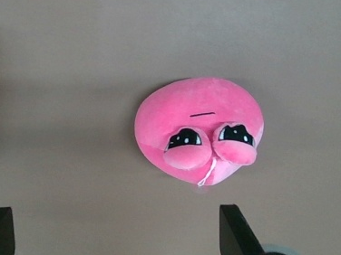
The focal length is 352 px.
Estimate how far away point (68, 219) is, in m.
0.64
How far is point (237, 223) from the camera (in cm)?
12.9
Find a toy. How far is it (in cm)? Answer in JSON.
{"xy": [199, 129], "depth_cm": 45.1}
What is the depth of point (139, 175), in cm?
62.4
